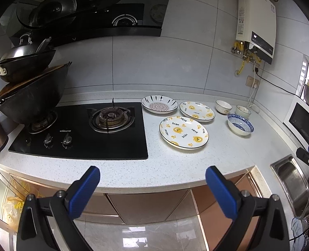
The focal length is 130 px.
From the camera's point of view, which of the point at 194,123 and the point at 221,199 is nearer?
the point at 221,199

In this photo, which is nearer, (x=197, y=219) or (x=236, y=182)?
(x=236, y=182)

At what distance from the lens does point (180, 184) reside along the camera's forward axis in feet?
1.068

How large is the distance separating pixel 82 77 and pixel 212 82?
2.655 feet

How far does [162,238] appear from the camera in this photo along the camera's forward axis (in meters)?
0.682

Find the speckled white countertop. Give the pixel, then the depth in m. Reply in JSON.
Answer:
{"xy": [175, 167], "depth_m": 0.366}

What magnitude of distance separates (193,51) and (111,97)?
548mm

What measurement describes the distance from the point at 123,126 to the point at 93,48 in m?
0.458

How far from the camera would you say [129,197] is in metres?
0.362

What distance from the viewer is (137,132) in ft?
1.577

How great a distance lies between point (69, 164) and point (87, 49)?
570 mm

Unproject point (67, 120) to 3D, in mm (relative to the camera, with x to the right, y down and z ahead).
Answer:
(-415, -27, 499)

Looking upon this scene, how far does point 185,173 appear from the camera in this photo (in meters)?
0.352

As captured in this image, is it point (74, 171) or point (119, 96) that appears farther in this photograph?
point (119, 96)

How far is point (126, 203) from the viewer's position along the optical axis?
401mm

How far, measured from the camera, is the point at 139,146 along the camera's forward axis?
1.382 ft

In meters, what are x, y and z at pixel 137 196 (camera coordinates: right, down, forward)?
(-0.054, 0.225, 0.359)

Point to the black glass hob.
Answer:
(82,132)

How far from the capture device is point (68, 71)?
0.562 meters
